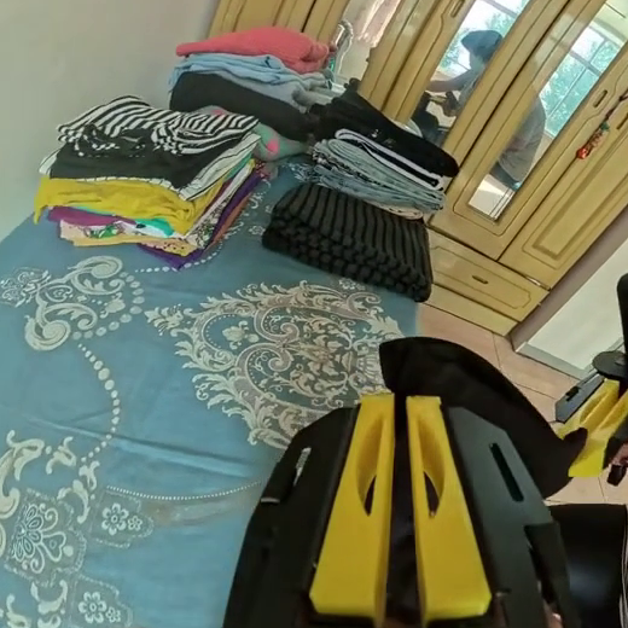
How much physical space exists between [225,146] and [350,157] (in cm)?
54.2

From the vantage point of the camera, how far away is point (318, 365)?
0.782m

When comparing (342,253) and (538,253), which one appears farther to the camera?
(538,253)

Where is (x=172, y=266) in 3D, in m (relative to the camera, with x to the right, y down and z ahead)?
(-0.379, -0.140, 0.904)

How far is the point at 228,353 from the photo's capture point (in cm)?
75.0

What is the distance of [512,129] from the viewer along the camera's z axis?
157.2 cm

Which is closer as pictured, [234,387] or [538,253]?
[234,387]

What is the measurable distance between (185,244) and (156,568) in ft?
2.398

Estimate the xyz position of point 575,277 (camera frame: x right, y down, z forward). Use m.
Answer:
(1.830, -0.387, 2.004)

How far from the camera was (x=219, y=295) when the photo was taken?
0.867 meters

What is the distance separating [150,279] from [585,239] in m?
2.486

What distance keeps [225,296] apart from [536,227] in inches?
77.80

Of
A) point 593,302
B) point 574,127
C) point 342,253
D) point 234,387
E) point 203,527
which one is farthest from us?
point 593,302

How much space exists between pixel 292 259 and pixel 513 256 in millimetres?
1699

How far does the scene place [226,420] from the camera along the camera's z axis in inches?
25.07

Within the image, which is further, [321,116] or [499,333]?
[499,333]

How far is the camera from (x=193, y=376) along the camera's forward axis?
0.692 meters

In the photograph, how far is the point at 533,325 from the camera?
7.486 feet

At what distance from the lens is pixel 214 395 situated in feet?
2.202

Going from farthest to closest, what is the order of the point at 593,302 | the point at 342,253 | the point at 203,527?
1. the point at 593,302
2. the point at 342,253
3. the point at 203,527

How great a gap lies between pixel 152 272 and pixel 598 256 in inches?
100.42

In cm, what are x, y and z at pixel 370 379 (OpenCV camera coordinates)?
(13.1, 15.2, 78.5)

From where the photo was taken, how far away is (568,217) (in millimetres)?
1800
